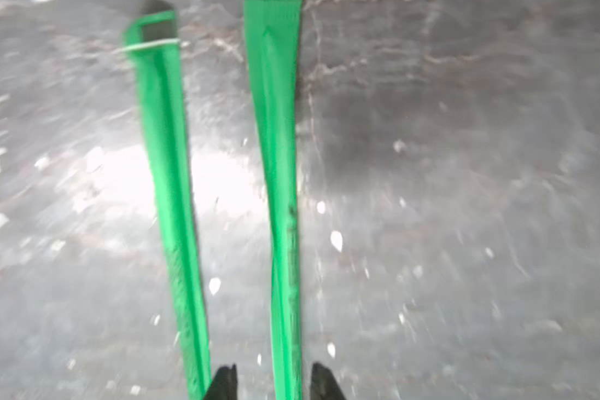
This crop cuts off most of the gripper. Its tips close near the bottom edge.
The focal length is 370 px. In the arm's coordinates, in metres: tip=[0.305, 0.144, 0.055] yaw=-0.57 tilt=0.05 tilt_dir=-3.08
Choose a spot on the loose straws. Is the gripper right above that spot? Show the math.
Loose straws: pixel (281, 214)
Spot straight below the gripper: (285, 260)
Gap right in the image ~ -0.002 m
Gap up in the image ~ 0.019 m
Image right, in the arm's axes = (cos(yaw), sin(yaw)) = (cos(-0.57), sin(-0.57)) = (0.842, -0.540)
Image up, in the arm's axes = (-sin(yaw), cos(yaw)) = (0.540, 0.842)
Move = gap right * image right + gap up * image up = -0.002 * (0.842, -0.540) + 0.019 * (0.540, 0.842) = (0.009, 0.017) m
Goal = tip + move = (0.305, 0.144) + (0.009, 0.017) = (0.314, 0.161) m
Length of the move = sqrt(0.009**2 + 0.017**2) = 0.019 m
Lined up (within 0.02 m)? 0.019 < 0.02, so yes
